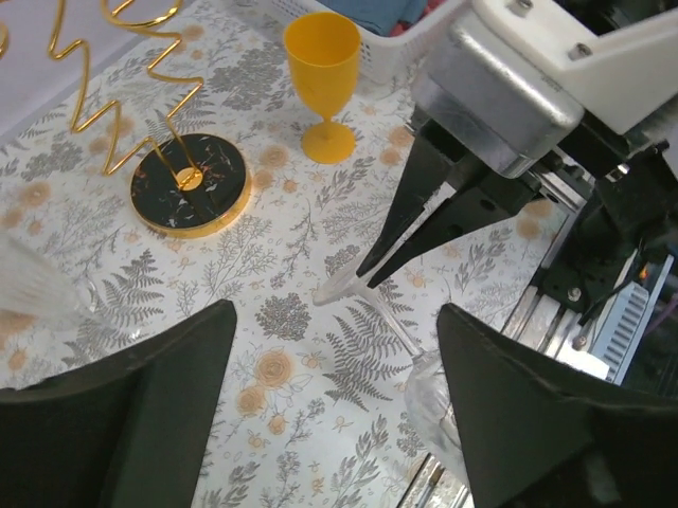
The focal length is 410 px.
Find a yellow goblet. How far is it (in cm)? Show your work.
Location: (321, 39)
Opposite edges: (295, 87), (355, 87)
Size in the image = 355 - 295 = 60 px
Physical size ≈ 6.7 cm
Distance = focal length * physical size / size in the image = 410 * 6.7 / 60 = 45.8 cm
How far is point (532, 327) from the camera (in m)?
0.466
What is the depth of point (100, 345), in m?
0.465
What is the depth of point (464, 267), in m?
0.498
